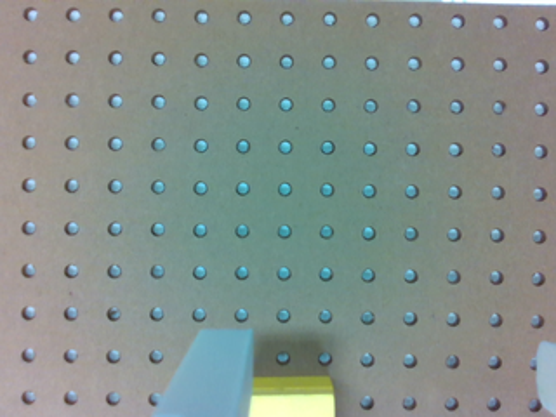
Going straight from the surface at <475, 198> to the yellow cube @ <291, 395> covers 17.5 cm.
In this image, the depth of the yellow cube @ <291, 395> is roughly 32.8 cm.
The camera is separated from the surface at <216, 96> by 35.6 cm.
